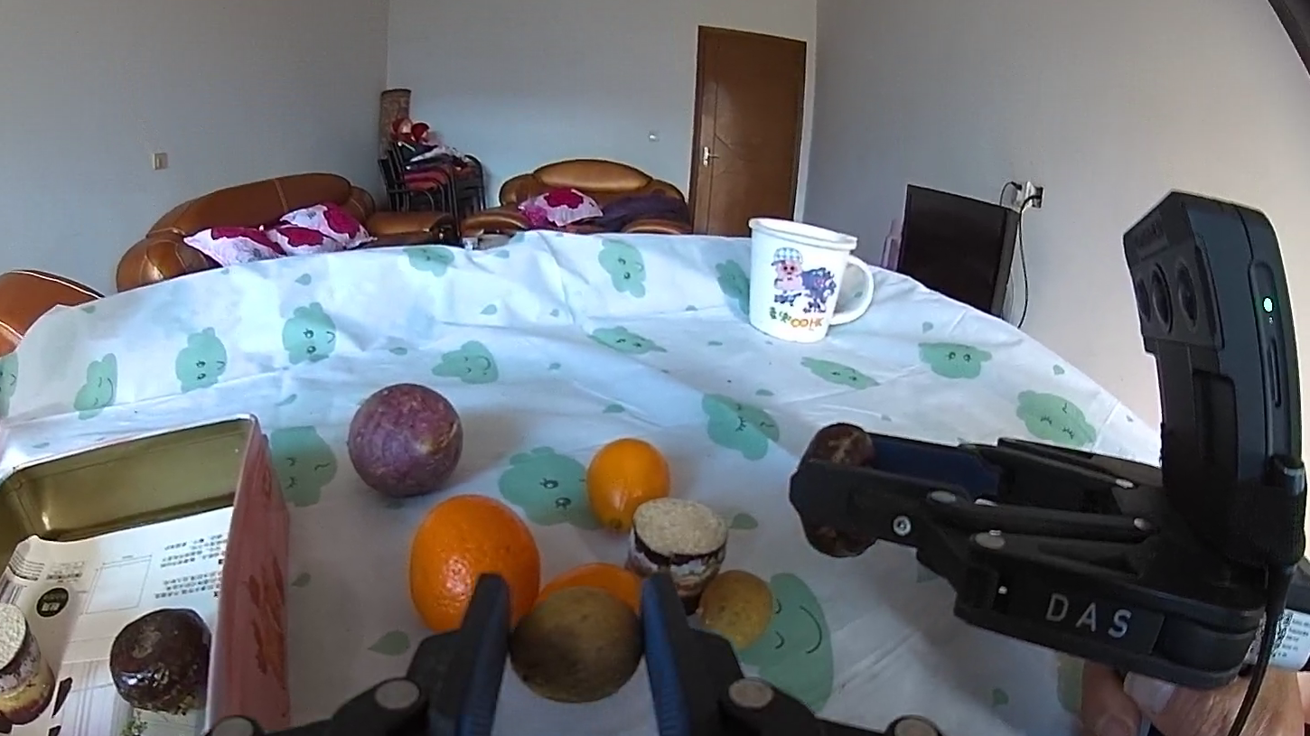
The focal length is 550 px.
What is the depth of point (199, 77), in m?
1.963
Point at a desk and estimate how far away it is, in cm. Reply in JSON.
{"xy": [907, 411], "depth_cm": 33.9}
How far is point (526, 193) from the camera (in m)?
3.770
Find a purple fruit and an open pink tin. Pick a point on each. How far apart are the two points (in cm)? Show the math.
Purple fruit: at (406, 442), depth ≈ 21.7 cm
Open pink tin: at (259, 554), depth ≈ 15.8 cm
Gap across the image ≈ 5.1 cm
Depth gap = 21.7 − 15.8 = 5.9 cm
Total distance = √(gap across the image² + depth gap²) = √(5.1² + 5.9²) = 7.8 cm
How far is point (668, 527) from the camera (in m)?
0.182
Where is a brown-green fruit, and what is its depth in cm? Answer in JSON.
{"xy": [576, 645], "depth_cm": 10.7}
